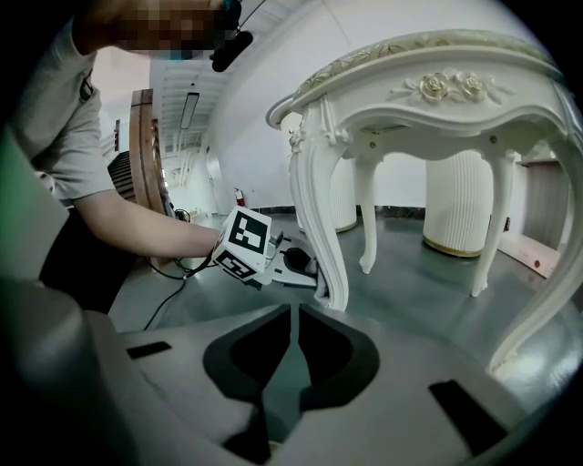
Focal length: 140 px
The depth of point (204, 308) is 35.3 centimeters.
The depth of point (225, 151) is 224.9 centimeters.
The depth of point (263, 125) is 139.0 centimeters.
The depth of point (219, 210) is 346.1 centimeters.
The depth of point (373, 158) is 26.4 centimeters.
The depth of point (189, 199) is 474.6 centimeters.
